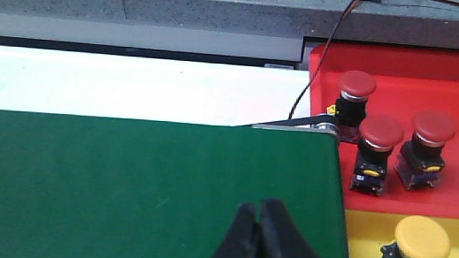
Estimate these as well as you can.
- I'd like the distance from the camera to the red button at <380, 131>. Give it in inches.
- 15.0 in
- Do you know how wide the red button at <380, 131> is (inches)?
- 1.4 in
